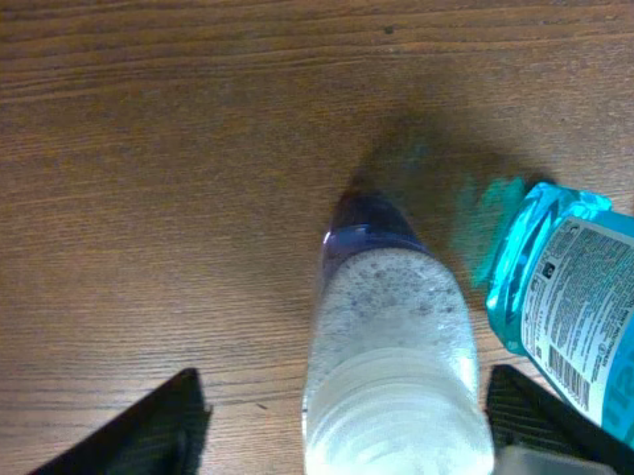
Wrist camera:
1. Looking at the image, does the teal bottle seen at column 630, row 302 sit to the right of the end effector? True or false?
true
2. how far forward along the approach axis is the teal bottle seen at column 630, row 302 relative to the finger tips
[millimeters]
It's 28 millimeters.
